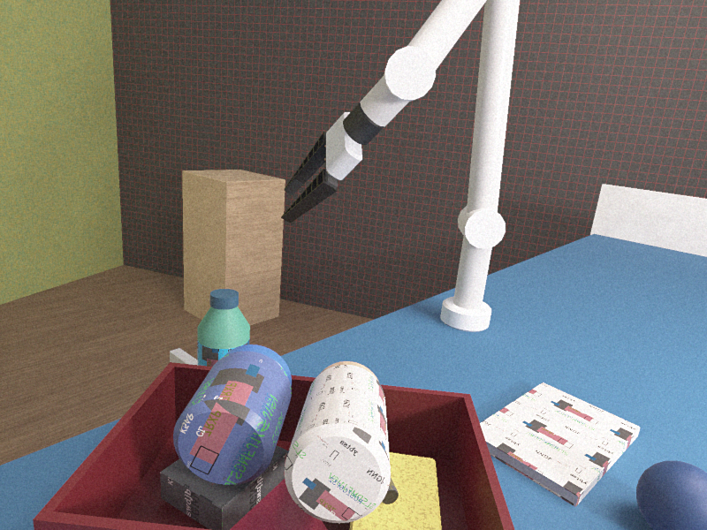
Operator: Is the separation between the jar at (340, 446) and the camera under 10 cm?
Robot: No
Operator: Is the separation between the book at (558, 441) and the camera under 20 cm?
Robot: No
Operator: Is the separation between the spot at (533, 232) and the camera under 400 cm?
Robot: Yes
